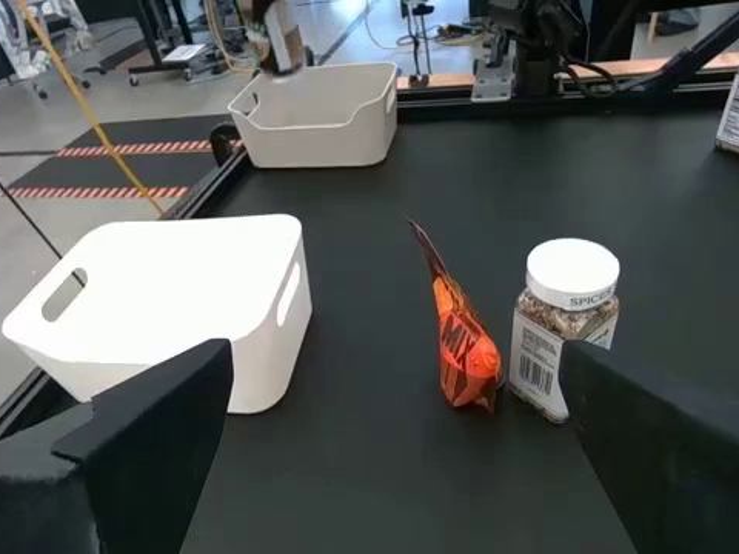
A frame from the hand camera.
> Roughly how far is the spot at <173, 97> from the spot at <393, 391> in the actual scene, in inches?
I'd say 151.2in.
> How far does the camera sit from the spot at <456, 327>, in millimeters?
Close to 308mm.
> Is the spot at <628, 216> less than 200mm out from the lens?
No.
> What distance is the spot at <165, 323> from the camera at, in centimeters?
It's about 40.4cm away.
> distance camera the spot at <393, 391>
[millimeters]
The spot at <393, 391> sits about 347mm away.
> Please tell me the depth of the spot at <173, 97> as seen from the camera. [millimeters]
3613mm.
